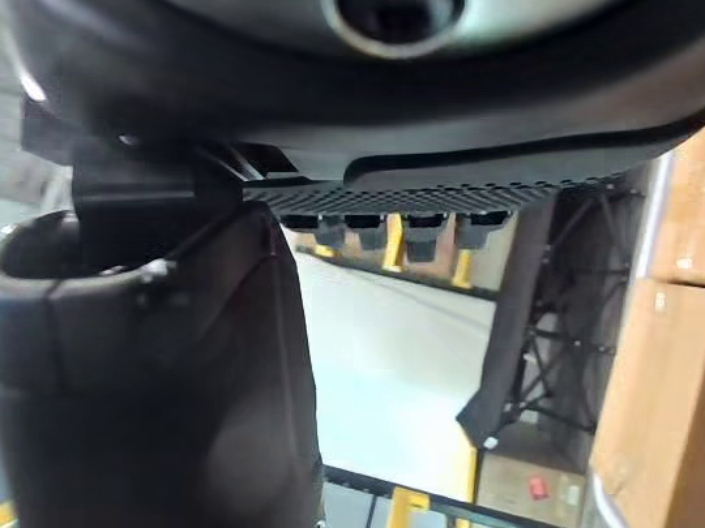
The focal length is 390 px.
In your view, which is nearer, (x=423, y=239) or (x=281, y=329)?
(x=281, y=329)

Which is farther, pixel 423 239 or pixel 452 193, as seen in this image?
pixel 423 239

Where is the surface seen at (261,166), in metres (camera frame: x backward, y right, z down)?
(-0.071, -0.016, -0.017)

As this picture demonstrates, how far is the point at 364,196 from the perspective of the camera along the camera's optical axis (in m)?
0.09

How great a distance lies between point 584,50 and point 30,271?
0.257ft

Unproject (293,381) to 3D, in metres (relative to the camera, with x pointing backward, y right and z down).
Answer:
(-0.068, -0.010, 0.020)

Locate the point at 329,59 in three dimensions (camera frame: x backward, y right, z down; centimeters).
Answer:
(-5.0, -0.3, -2.6)

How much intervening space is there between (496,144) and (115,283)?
0.05 m

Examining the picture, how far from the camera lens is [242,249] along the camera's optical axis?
5.9 cm

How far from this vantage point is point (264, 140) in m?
0.06

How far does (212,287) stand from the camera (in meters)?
0.05

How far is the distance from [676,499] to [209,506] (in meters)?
0.50

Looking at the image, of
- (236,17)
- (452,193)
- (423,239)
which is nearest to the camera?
(236,17)

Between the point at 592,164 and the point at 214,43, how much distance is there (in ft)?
0.20

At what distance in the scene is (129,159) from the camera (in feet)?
0.20

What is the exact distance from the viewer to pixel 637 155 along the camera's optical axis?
0.201ft

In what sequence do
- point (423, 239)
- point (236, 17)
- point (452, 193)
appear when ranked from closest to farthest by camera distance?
1. point (236, 17)
2. point (452, 193)
3. point (423, 239)

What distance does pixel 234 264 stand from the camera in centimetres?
5.7

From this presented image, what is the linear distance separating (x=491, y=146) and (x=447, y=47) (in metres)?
0.02

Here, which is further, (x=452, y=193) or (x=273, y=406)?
(x=452, y=193)

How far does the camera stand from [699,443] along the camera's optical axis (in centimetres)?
37.0

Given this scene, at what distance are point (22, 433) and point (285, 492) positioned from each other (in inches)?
1.51

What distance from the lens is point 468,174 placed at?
73 mm
